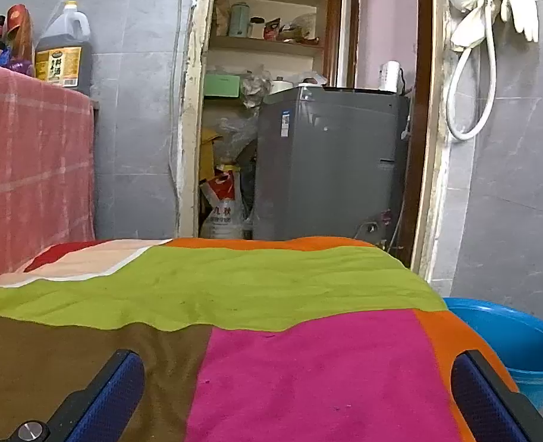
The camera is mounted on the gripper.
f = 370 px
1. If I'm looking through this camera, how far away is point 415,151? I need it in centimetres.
Approx. 109.3 centimetres.
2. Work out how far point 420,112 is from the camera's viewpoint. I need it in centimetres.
Approx. 105.8 centimetres.
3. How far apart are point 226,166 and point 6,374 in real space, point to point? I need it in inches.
Approx. 70.5 inches.
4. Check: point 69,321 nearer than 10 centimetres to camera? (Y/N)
N.
